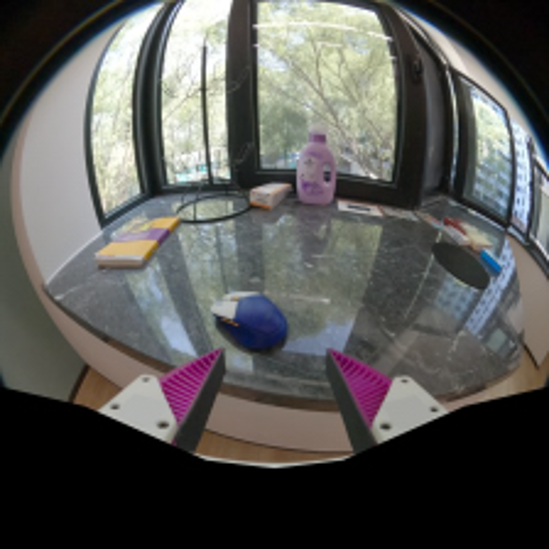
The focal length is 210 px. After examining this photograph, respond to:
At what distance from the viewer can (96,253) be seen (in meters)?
0.41

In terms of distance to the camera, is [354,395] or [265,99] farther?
[265,99]

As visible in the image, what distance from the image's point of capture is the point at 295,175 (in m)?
0.72

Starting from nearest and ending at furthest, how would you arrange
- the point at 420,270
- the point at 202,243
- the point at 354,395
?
the point at 354,395, the point at 420,270, the point at 202,243

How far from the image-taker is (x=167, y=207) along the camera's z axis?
735mm

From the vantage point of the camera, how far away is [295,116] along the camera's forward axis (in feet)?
2.07

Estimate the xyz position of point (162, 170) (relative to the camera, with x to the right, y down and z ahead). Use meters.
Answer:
(-0.536, -0.495, 0.836)

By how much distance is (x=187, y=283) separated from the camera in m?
0.36

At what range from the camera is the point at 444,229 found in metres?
0.58

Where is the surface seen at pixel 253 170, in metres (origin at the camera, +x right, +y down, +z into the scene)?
(-0.081, -0.394, 0.748)

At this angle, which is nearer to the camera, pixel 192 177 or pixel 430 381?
pixel 430 381

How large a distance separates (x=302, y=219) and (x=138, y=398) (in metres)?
0.57

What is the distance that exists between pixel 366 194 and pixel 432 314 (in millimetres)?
572

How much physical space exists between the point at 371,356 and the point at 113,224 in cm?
91.4

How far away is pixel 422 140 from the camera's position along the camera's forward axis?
51.2 cm

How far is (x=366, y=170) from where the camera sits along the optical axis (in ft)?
2.32

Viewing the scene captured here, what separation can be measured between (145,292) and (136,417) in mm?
332

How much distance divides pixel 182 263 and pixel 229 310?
0.21 m

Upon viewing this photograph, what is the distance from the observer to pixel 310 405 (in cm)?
20.5

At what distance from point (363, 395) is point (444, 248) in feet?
1.97

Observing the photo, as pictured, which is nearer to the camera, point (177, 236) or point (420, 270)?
point (420, 270)

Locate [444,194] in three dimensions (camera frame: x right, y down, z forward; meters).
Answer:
(1.120, -0.520, 0.993)

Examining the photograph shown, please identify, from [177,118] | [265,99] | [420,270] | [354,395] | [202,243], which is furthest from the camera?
[177,118]
